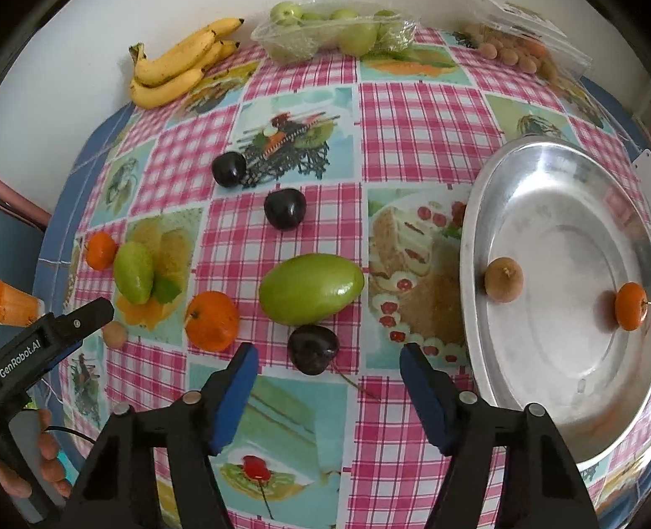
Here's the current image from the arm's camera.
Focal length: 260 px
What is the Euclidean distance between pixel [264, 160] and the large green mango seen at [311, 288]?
5.1 inches.

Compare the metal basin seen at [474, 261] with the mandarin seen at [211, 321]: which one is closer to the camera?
The metal basin.

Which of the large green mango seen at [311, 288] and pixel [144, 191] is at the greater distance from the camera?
Pixel [144, 191].

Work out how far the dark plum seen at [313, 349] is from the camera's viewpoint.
5.0 inches.

